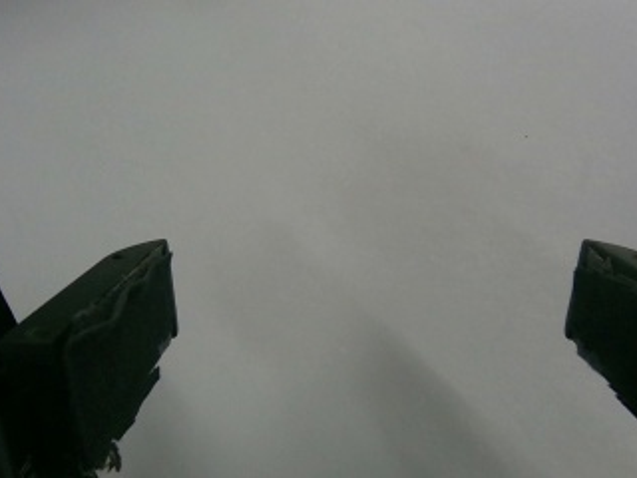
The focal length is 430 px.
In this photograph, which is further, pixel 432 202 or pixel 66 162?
pixel 66 162

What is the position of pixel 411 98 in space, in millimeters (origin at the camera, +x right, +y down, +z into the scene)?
(47, -72, 219)

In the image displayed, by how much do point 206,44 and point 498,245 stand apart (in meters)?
0.196

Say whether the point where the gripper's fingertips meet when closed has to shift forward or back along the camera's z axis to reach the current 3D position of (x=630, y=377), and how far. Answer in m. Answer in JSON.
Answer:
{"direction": "back", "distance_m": 0.038}

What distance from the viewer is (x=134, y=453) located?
0.485 feet

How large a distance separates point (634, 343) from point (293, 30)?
0.238m

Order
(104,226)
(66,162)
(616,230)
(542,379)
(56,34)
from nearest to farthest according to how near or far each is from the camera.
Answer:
(542,379) < (616,230) < (104,226) < (66,162) < (56,34)

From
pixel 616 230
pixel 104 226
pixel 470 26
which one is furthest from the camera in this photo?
pixel 470 26

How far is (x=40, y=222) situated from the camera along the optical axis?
7.79 inches

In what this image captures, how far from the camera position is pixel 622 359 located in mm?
75

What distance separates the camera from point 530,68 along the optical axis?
0.223 m

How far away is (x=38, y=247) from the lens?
0.191m

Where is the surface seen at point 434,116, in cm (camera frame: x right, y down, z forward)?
(5.8, -6.0, 21.2)

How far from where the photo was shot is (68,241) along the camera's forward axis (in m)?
0.192

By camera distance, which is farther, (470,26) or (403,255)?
(470,26)

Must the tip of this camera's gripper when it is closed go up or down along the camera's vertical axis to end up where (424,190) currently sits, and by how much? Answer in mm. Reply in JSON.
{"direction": "up", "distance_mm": 28}

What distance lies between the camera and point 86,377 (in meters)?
0.063

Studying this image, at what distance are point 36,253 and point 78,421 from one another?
0.157m

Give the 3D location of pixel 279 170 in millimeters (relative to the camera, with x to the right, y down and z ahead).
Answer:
(-18, -32, 202)

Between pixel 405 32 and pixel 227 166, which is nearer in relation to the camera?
pixel 227 166

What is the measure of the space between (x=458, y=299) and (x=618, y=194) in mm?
88

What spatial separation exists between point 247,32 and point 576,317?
237 millimetres

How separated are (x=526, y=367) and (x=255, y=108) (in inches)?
6.72

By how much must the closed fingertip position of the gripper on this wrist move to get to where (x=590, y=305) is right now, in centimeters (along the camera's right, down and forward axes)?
(4.1, 0.7, -3.0)

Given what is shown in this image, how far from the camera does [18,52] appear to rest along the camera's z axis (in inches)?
10.24

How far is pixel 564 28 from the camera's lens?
237mm

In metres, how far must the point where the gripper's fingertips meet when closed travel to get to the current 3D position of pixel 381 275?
0.062
